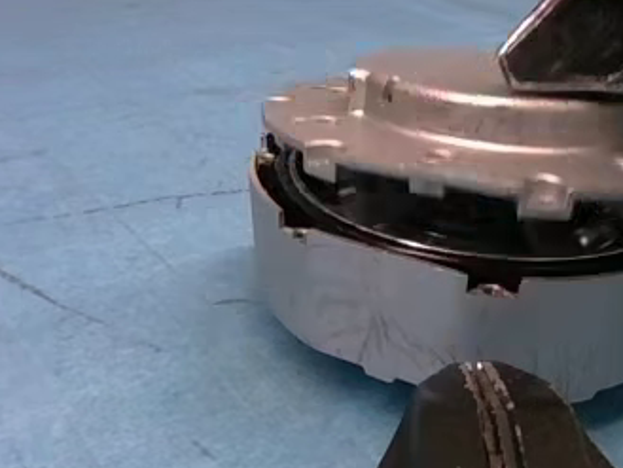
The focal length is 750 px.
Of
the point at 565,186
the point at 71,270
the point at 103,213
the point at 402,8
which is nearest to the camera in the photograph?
the point at 565,186

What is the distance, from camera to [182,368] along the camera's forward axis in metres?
0.149

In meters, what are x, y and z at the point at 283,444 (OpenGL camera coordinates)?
(-0.005, -0.037, -0.129)

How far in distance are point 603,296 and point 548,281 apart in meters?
0.010

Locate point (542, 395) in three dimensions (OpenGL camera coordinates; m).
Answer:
(0.026, -0.018, -0.081)

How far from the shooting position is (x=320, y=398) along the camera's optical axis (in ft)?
0.457

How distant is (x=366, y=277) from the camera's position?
0.399 feet

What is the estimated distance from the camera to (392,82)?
0.428ft

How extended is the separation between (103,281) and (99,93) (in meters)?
0.135

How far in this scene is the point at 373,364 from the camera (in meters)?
0.127

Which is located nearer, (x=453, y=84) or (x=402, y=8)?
(x=453, y=84)

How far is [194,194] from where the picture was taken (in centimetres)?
21.8

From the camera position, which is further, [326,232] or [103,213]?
[103,213]

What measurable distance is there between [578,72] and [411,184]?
3.2cm

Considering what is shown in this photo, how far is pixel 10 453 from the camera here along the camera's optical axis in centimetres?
13.0

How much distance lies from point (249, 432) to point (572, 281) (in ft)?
0.205

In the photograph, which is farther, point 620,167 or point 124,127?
point 124,127

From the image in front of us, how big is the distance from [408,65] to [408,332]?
0.051m

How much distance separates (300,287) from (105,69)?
218 mm

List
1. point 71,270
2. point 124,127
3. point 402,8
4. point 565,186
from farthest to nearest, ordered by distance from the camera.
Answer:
point 402,8 → point 124,127 → point 71,270 → point 565,186

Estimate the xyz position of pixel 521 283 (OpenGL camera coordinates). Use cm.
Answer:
(3.2, -0.8, -11.2)

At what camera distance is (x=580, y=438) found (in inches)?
2.86

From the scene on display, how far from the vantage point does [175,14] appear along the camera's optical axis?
1.338ft
